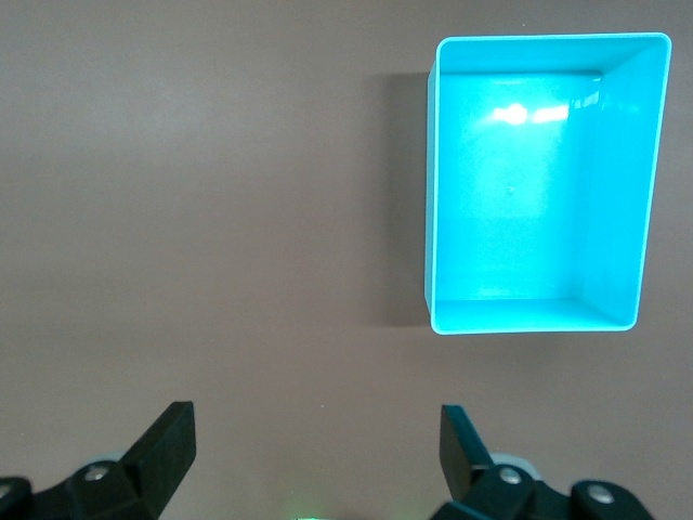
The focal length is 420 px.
Compute the depth of the surface at column 468, row 244 in camera coordinates.

About 22.6 inches from the camera.

How far is the surface at column 239, row 93 from where the picture was taken?

About 21.2 inches.

How far off is the surface at column 361, row 204 from whoever took this picture?

Estimated at 22.2 inches.

How long would a straight line from the surface at column 468, row 244 to the surface at column 423, row 166 be?

That's roughly 4.8 inches.

Depth-wise, which is further back, the surface at column 36, row 430 or the surface at column 502, row 134?

The surface at column 36, row 430, it's more distant.

